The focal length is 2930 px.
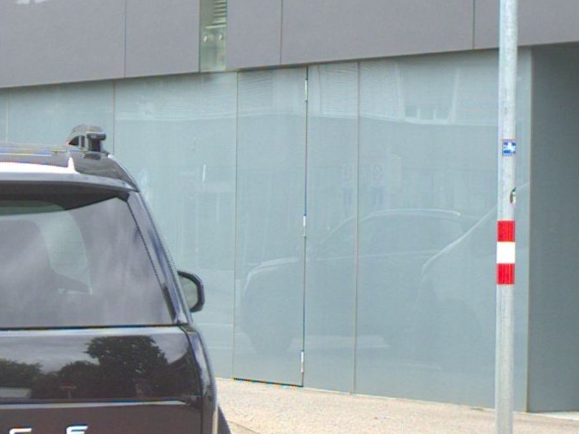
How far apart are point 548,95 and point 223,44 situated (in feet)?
16.0

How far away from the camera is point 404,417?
20500mm

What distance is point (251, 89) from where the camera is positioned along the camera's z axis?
1043 inches

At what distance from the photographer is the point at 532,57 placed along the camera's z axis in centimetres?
2263

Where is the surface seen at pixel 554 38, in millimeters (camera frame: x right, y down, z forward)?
(1978, -1330, 22131)

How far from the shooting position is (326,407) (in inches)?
834

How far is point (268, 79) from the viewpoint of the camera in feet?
86.0

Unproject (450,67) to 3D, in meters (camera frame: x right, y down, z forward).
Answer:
(1.28, -1.18, 23.46)

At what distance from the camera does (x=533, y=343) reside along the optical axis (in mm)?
22692

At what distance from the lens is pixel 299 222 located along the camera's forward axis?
25687 millimetres

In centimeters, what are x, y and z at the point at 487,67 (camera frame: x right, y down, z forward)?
(155, -116, 2313)

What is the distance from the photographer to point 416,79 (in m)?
24.0

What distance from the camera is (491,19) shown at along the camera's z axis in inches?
891
